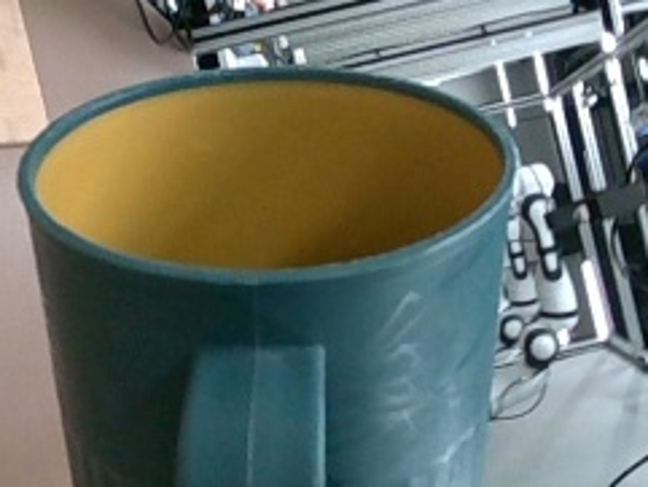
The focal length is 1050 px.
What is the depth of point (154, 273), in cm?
12.8
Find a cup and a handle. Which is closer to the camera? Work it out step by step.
Cup: at (270, 243), depth ≈ 20.0 cm
Handle: at (251, 450), depth ≈ 12.0 cm
Comparison: 12.0 < 20.0
Closer to the camera: handle
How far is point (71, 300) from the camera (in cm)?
14.0
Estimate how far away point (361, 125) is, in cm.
18.9
